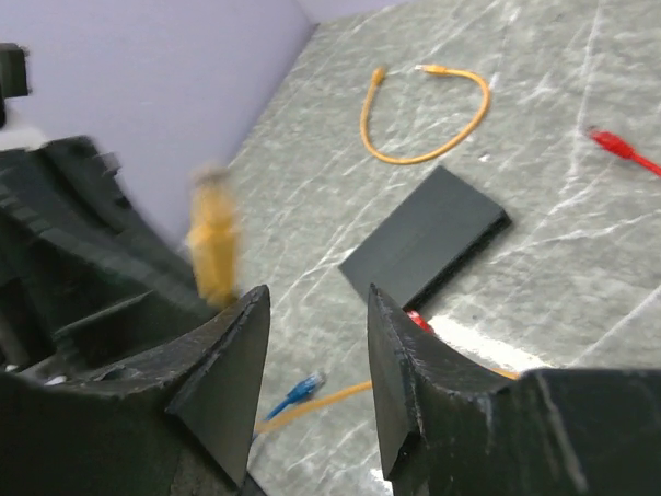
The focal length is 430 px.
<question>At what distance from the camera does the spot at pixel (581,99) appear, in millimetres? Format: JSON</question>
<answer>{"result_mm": 424}</answer>
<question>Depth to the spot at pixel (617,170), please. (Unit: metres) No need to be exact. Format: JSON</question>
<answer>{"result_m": 0.37}</answer>
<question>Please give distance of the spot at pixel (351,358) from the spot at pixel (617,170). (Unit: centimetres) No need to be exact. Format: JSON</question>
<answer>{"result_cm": 30}</answer>
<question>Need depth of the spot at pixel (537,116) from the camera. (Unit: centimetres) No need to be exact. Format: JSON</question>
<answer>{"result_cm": 45}</answer>
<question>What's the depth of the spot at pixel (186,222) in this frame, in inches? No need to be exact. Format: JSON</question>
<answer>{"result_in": 33}</answer>
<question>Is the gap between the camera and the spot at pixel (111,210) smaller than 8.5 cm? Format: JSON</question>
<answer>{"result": false}</answer>
